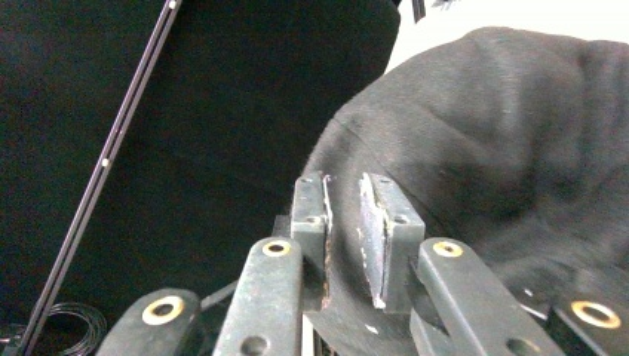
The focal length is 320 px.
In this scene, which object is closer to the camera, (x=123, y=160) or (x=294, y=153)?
(x=123, y=160)

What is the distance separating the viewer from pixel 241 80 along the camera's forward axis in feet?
3.568

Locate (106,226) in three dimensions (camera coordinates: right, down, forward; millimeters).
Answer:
(-684, 160, 1054)

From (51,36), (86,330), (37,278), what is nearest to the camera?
(51,36)

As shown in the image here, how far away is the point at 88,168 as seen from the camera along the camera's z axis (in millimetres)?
958

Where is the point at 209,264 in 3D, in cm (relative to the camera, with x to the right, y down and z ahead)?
(-40.4, 33.9, 125.1)

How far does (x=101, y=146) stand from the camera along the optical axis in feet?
3.129

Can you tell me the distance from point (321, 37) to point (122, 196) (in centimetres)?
86.7

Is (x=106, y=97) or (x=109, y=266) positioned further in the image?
(x=109, y=266)

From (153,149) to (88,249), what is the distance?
401 millimetres

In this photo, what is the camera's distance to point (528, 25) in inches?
17.51

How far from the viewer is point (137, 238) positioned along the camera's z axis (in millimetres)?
1107

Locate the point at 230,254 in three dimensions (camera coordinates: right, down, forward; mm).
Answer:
(-329, 303, 1273)

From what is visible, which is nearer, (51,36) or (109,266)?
(51,36)

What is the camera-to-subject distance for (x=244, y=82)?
1093mm

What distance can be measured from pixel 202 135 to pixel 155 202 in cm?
28.0

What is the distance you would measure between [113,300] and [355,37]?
1303 mm

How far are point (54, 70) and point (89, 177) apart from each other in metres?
0.307

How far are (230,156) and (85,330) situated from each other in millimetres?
799

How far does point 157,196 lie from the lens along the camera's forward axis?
1.092 meters

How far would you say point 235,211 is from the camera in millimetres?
1222

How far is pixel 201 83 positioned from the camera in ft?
3.404

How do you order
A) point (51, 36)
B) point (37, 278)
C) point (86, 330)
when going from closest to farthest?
point (51, 36)
point (37, 278)
point (86, 330)
